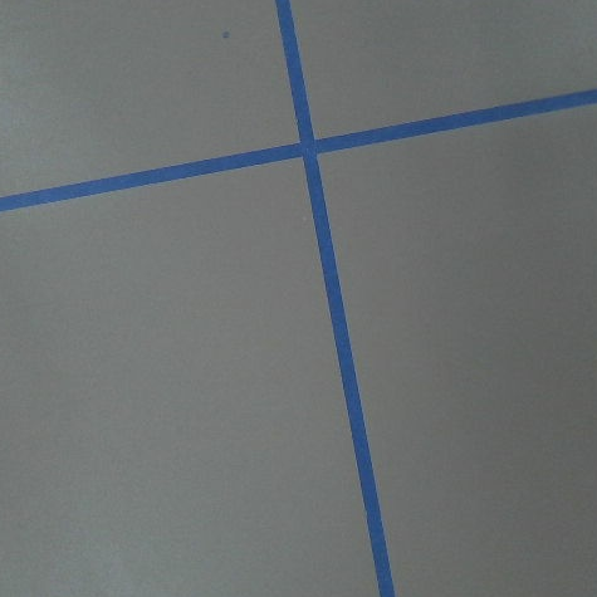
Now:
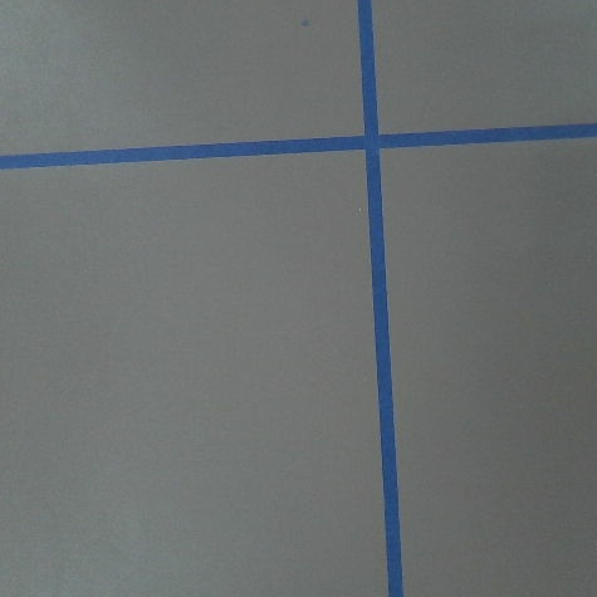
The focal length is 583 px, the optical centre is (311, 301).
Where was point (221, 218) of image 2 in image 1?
[165, 244]
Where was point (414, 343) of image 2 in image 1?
[376, 347]
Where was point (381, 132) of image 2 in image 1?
[317, 137]
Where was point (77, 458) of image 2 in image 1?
[50, 506]
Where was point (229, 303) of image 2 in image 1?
[184, 330]
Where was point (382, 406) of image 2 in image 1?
[352, 415]
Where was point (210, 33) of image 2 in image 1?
[130, 58]
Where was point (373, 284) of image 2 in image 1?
[328, 293]
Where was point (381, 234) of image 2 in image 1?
[329, 241]
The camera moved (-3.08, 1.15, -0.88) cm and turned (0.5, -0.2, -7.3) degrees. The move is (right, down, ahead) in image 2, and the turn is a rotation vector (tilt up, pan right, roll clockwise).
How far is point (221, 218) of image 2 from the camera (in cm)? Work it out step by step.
Same point in image 1: (165, 244)
Lens distortion: small
With the camera's turn undone = (165, 244) rotated by (-0.5, 0.2, 7.3) degrees = (175, 231)
Shift in x = 175 − 221 = -46 px
Pixels from centre = 175 − 311 = -136 px
Depth = (focal length × move right − pixels from centre × move ahead) ÷ shift = (583 × (-3.08) − (-136) × (-0.88)) ÷ (-46) = (-1795.64 − 119.68) ÷ (-46) = -1915.32 ÷ (-46) = 41.6 cm
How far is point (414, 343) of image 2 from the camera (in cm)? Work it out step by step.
Same point in image 1: (376, 347)
Lens distortion: small
With the camera's turn undone = (376, 347) rotated by (-0.5, 0.2, 7.3) degrees = (371, 360)
Shift in x = 371 − 414 = -43 px
Pixels from centre = 371 − 311 = 60 px
Depth = (focal length × move right − pixels from centre × move ahead) ÷ shift = (583 × (-3.08) − 60 × (-0.88)) ÷ (-43) = (-1795.64 − (-52.8)) ÷ (-43) = -1742.84 ÷ (-43) = 40.5 cm
